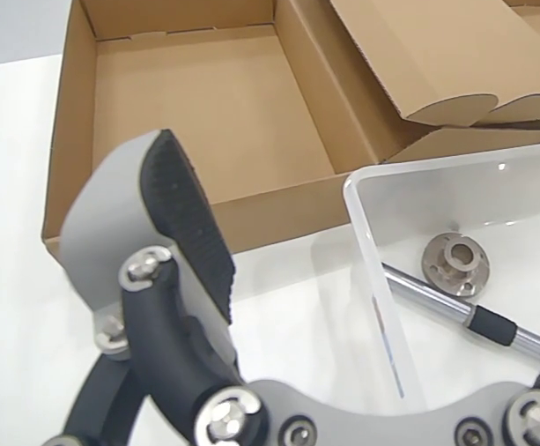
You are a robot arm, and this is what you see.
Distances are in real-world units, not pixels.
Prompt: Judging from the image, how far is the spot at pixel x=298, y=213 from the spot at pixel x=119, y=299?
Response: Around 24.9cm

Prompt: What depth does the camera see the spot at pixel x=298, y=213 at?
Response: Around 34.0cm

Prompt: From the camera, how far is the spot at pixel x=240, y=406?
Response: Around 7.4cm

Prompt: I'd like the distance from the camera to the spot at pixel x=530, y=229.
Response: Around 36.4cm

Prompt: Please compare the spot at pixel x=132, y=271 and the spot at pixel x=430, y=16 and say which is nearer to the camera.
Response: The spot at pixel x=132, y=271

